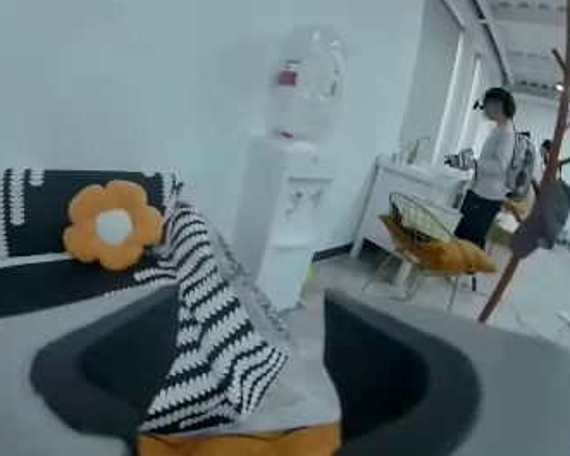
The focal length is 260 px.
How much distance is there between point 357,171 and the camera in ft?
5.56

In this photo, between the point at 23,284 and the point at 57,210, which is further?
the point at 57,210

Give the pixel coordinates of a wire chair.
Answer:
(438, 234)

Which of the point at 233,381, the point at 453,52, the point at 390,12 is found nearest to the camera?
the point at 233,381

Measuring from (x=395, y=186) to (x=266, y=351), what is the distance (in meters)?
1.50

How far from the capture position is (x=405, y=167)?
5.481 feet

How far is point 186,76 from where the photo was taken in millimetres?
801

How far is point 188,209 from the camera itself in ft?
3.03

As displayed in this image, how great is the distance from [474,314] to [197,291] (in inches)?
73.12

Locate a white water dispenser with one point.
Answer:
[290, 190]

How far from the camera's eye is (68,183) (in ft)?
2.25

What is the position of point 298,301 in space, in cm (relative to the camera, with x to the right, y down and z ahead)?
(7.7, 40.6, 146.6)

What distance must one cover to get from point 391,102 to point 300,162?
1122 millimetres

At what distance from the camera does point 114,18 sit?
0.56m

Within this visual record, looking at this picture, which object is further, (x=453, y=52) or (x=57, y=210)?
(x=453, y=52)

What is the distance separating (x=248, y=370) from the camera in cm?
61.1

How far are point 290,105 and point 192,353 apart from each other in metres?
0.88

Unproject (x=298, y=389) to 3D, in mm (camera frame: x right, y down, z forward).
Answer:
(63, 643, 1012)

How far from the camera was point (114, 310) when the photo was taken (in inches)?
2.79

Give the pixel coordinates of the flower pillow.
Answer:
[112, 219]
